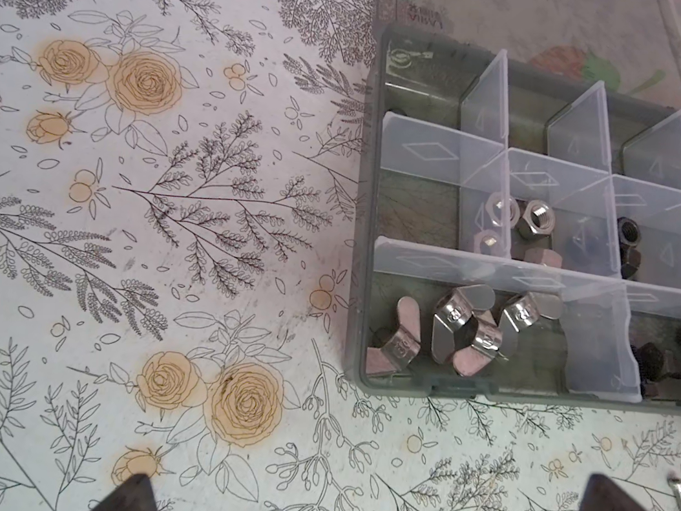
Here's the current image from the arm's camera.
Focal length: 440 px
Q: How far should I advance the hand so its fingertips are level with the stubby silver screw located at (674, 479) (cm)? Number only.
A: 12.8
Q: Checking alignment with the stubby silver screw located at (674, 479): does the arm go left or right?
A: right
